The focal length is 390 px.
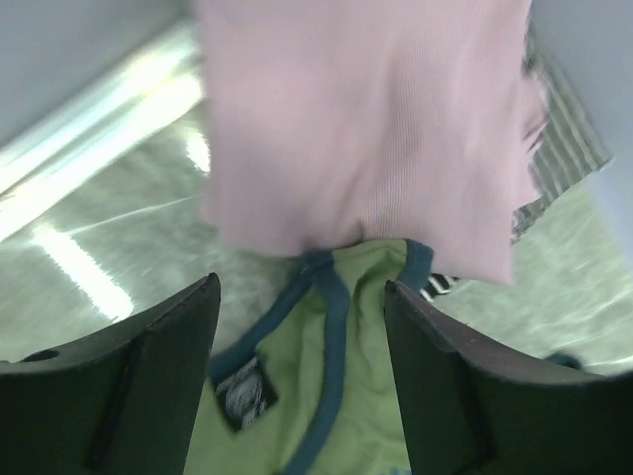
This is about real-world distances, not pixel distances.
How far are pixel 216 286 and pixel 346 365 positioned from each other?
178mm

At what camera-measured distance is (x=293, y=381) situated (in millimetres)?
287

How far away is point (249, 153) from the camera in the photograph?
7.85 inches

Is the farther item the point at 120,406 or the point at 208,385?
the point at 208,385

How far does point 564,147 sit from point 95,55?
31.8cm

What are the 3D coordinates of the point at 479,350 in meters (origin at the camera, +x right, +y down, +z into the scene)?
(0.034, 0.024, 0.082)

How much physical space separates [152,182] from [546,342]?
345 mm

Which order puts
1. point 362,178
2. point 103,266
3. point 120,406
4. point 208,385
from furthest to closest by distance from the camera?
point 208,385, point 103,266, point 362,178, point 120,406

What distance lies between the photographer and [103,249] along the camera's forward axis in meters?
0.25

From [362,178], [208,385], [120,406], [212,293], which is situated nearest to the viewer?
[120,406]

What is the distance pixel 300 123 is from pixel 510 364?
0.531 feet

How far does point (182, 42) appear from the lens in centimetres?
24.2

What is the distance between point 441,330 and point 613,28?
265mm

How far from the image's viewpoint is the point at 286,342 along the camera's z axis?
0.924 ft

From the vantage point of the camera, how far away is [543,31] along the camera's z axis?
28.1cm

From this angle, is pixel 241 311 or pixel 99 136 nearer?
pixel 99 136

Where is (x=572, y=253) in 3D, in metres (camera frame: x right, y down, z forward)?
(0.222, 0.014, 0.335)

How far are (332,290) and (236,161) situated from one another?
0.10 metres

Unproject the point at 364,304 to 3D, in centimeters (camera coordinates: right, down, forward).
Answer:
(3.3, 4.6, 27.0)

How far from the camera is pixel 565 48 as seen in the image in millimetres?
276

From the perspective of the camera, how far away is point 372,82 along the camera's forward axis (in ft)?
0.69

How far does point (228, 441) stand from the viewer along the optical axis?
0.28 metres
